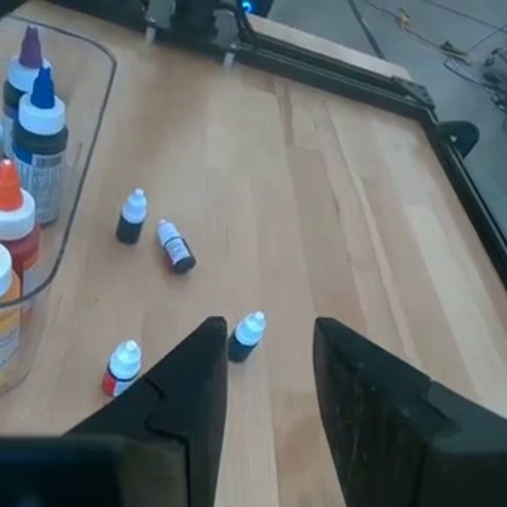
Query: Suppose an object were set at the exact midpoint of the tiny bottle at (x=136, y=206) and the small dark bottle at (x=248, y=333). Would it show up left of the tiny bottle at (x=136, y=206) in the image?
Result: No
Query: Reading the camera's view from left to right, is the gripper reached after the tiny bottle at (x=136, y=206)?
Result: Yes
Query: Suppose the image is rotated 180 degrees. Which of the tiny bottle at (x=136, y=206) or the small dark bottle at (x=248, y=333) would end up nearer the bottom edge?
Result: The tiny bottle
